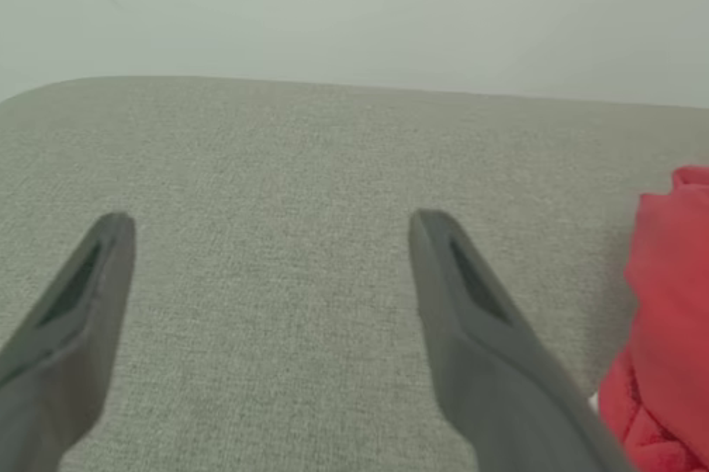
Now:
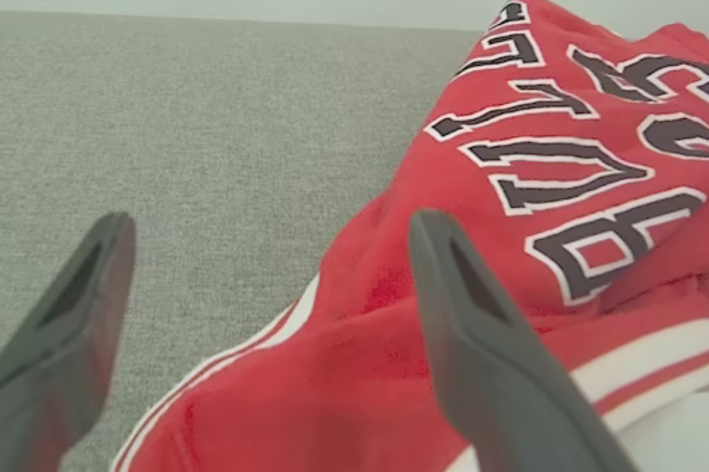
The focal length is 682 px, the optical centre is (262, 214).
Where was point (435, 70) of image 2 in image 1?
[673, 151]
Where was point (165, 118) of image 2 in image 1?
[422, 188]
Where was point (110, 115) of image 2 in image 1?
[371, 183]
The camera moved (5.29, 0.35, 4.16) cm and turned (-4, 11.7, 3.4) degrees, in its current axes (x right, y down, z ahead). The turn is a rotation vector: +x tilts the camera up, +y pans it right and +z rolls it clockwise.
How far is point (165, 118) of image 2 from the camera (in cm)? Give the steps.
Same point in image 1: (422, 188)
Lens distortion: small
With the camera's turn undone = (422, 188) rotated by (4, -11.7, -3.4) degrees = (277, 136)
Parallax in x = 277 − 165 = 112 px
Pixels from centre = 277 − 262 = 15 px
Depth = (focal length × move right − pixels from centre × move ahead) ÷ parallax = (682 × 5.29 − 15 × 4.16) ÷ 112 = (3607.78 − 62.4) ÷ 112 = 3545.38 ÷ 112 = 31.7 cm
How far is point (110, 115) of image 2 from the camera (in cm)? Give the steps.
Same point in image 1: (371, 183)
Lens distortion: small
With the camera's turn undone = (371, 183) rotated by (4, -11.7, -3.4) degrees = (228, 133)
Parallax in x = 228 − 110 = 118 px
Pixels from centre = 228 − 262 = -34 px
Depth = (focal length × move right − pixels from centre × move ahead) ÷ parallax = (682 × 5.29 − (-34) × 4.16) ÷ 118 = (3607.78 − (-141.44)) ÷ 118 = 3749.22 ÷ 118 = 31.8 cm
